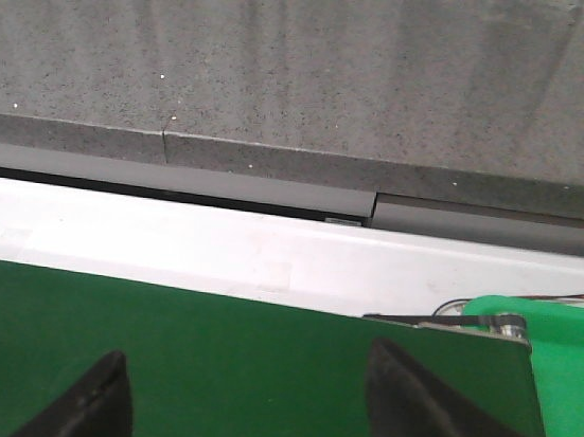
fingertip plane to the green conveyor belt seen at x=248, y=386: 8 inches
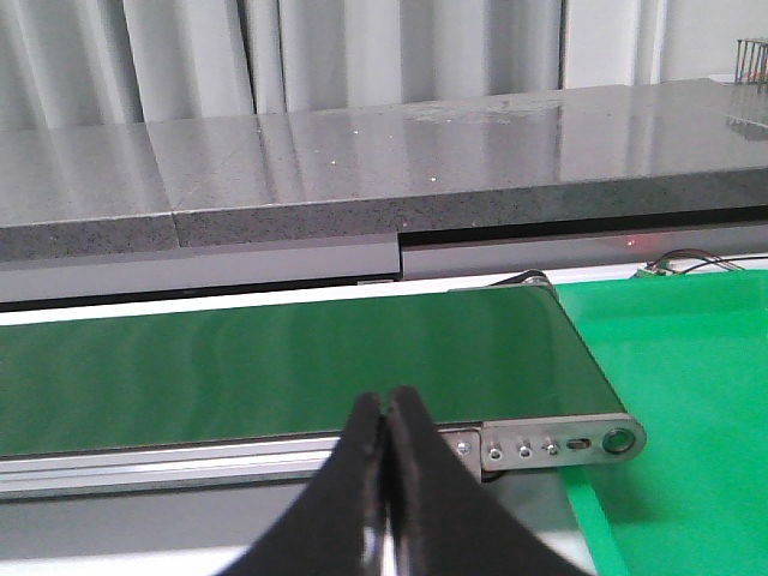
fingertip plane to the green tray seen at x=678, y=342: 13 inches
